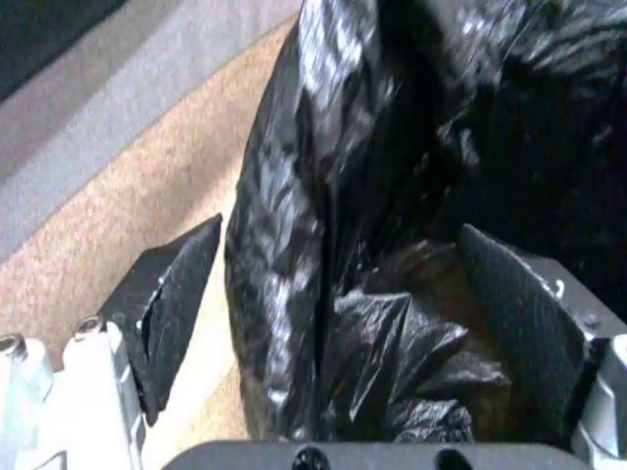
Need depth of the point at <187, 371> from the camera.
34.6cm
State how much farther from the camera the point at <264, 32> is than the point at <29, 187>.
15.9cm
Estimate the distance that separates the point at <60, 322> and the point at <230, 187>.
21.6cm
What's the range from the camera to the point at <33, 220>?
33.7cm
